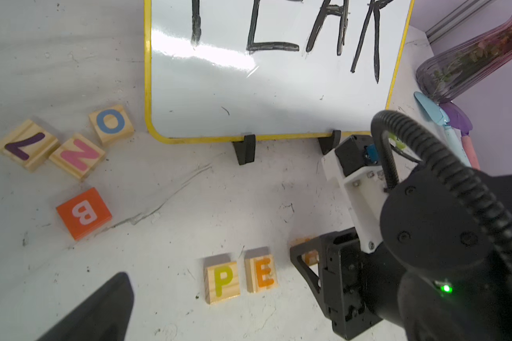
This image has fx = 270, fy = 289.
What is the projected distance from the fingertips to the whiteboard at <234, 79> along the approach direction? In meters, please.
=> 0.218 meters
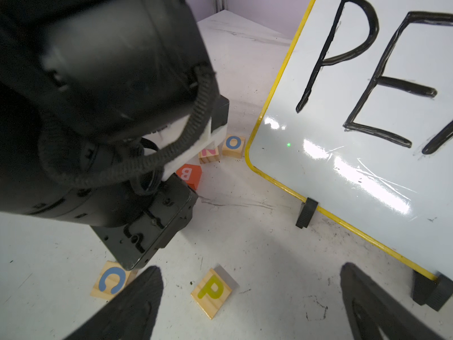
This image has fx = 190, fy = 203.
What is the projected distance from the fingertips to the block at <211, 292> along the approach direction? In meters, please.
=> 0.053 meters
